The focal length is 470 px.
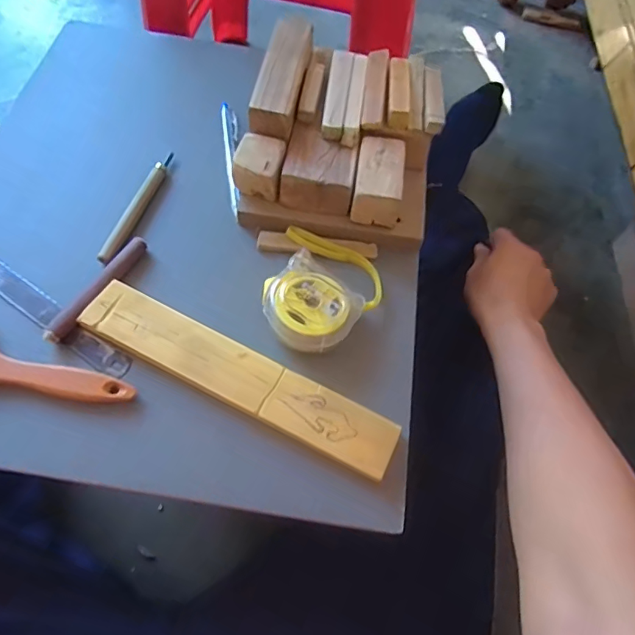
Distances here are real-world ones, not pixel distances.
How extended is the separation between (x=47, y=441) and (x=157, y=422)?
0.253ft

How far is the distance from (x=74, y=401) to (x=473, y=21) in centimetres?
116.4

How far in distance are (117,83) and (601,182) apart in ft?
2.484

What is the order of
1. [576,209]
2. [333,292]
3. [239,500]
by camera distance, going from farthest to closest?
[576,209], [333,292], [239,500]

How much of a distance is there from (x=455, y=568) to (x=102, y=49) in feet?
2.052

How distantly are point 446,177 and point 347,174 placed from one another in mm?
380

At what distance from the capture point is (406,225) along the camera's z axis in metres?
0.402

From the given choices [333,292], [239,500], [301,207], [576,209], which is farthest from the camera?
[576,209]

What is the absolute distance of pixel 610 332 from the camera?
66.8cm

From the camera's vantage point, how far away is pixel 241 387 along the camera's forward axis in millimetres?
328

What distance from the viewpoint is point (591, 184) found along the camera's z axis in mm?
803

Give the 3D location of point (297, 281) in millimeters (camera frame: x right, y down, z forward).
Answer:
(-15, -27, 355)

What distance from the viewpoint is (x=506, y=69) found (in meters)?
0.974

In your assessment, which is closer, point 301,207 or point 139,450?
point 139,450

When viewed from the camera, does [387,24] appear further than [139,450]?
Yes

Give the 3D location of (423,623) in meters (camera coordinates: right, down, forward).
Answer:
(0.088, 0.252, 0.389)

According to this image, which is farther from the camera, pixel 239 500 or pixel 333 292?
pixel 333 292

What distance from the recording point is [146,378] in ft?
1.104

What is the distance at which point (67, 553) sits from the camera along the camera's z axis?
432 mm

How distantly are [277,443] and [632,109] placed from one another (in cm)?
61.3

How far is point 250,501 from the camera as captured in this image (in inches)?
12.12

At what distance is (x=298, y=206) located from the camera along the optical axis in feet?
1.300

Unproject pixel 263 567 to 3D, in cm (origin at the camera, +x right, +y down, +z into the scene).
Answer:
(-4.7, 21.6, 40.8)
